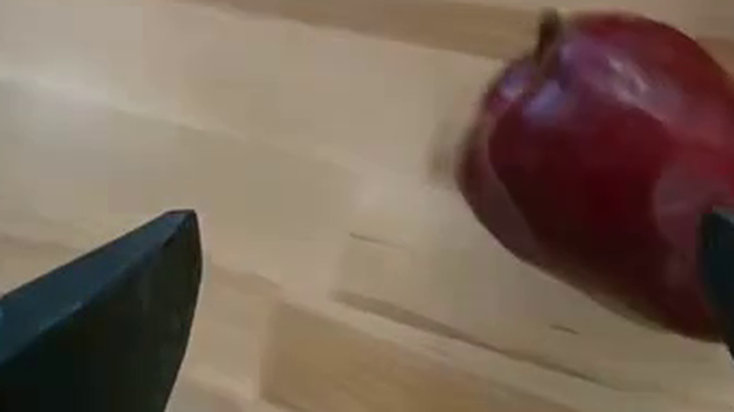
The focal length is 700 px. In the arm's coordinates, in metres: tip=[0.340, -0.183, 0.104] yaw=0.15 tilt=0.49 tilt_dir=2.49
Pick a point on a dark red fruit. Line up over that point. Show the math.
Dark red fruit: pixel (622, 141)
Where the gripper would land: (526, 201)
Gap right in the image ≈ 0.020 m
Gap up in the image ≈ 0.014 m
Image right, in the arm's axes = (cos(yaw), sin(yaw)) = (cos(0.15), sin(0.15)) = (0.989, 0.149)
Image up, in the arm's axes = (-sin(yaw), cos(yaw)) = (-0.149, 0.989)
Move = gap right · image right + gap up · image up = 0.020 · (0.989, 0.149) + 0.014 · (-0.149, 0.989) = (0.018, 0.017) m
New position = tip + move = (0.340, -0.183) + (0.018, 0.017) = (0.358, -0.166) m
Length of the move = √(0.018² + 0.017²) = 0.025 m
Lined up before moving (within 0.02 m)? 0.025 ≥ 0.02, so no
